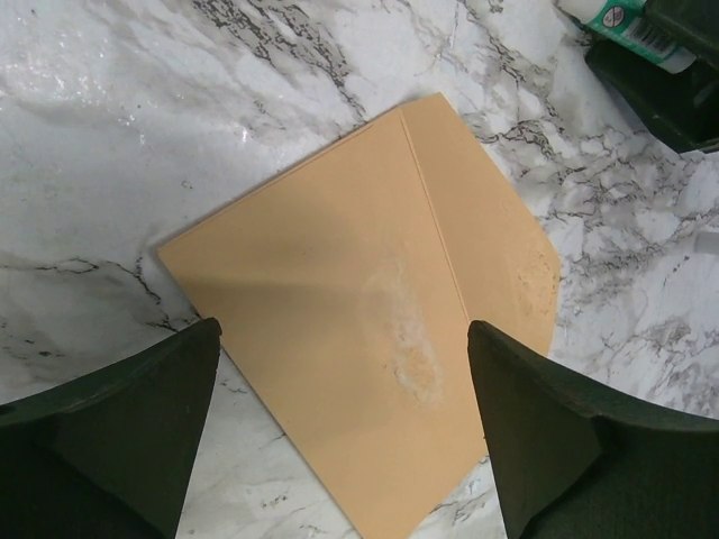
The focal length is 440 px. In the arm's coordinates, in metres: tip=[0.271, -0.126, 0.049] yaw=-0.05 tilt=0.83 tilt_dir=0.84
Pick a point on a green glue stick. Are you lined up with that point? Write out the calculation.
Green glue stick: at (618, 19)
Where the gripper would land if it went straight down: (296, 302)
Gap right in the image ≈ 0.168 m
Gap up in the image ≈ 0.123 m
Image right, in the arm's axes = (cos(yaw), sin(yaw)) = (cos(-0.05), sin(-0.05)) = (0.999, -0.050)
Image up, in the arm's axes = (-sin(yaw), cos(yaw)) = (0.050, 0.999)
Move = gap right * image right + gap up * image up = 0.168 * (0.999, -0.050) + 0.123 * (0.050, 0.999) = (0.174, 0.114) m
Goal = tip + move = (0.271, -0.126) + (0.174, 0.114) = (0.445, -0.012) m
Distance to move = sqrt(0.174^2 + 0.114^2) = 0.208 m
Lined up (within 0.02 m)? 0.208 >= 0.02, so no
